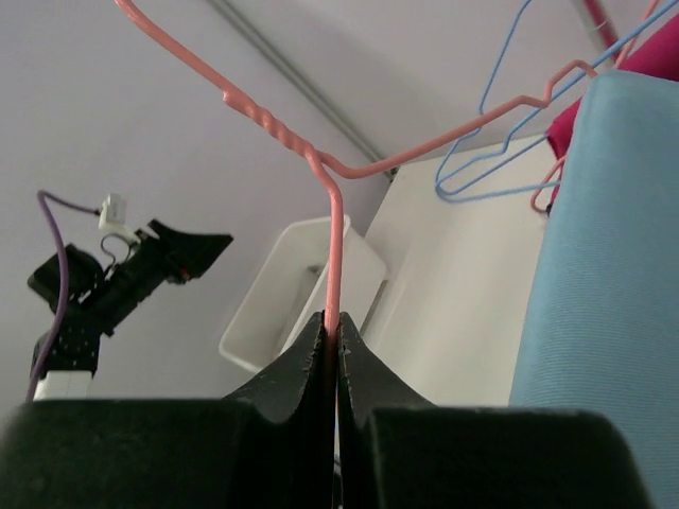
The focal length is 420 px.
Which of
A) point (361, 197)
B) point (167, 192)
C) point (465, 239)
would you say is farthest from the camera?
point (361, 197)

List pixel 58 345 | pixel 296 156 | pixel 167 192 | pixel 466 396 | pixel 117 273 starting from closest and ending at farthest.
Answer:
pixel 58 345 → pixel 117 273 → pixel 466 396 → pixel 167 192 → pixel 296 156

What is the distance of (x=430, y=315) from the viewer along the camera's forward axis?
753 mm

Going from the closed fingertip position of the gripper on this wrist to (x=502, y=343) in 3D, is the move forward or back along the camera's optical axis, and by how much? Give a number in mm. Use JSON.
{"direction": "forward", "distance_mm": 470}

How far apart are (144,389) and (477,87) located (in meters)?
0.905

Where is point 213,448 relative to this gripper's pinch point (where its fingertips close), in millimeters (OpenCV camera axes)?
(-6, -6, -118)

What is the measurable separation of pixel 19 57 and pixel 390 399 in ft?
3.080

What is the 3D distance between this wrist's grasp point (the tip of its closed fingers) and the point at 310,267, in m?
0.901

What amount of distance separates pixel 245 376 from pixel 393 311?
0.398 metres

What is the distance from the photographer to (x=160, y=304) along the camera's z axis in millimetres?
866

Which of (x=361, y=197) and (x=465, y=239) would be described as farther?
(x=361, y=197)

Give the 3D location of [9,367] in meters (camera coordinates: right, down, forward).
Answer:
(-0.581, 0.192, 0.722)

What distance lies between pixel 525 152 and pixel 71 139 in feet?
2.819

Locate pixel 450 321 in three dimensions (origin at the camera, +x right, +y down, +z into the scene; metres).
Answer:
(0.190, 0.109, 0.713)

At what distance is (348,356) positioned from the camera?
3.87 inches

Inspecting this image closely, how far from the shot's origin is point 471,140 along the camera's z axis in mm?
968

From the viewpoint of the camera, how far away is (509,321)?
24.77 inches

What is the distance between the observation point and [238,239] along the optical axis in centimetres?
95.9

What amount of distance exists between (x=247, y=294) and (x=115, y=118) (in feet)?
1.476

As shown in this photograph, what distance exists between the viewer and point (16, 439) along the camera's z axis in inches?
1.26

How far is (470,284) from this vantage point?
725 millimetres

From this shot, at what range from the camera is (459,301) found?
721 millimetres

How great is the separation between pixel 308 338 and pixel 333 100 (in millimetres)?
1022

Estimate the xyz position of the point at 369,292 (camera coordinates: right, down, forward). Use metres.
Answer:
(0.062, 0.069, 0.852)

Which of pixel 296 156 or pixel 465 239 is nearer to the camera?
pixel 465 239

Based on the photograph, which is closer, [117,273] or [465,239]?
[117,273]

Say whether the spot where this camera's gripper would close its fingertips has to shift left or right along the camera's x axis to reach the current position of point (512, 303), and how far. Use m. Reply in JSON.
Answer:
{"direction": "right", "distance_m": 0.273}
